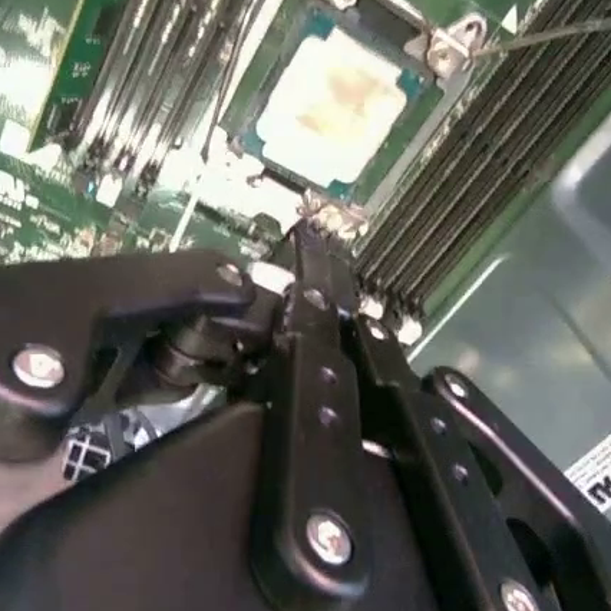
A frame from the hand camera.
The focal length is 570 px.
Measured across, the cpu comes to 43 mm.
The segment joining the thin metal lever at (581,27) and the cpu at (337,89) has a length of 83 mm.
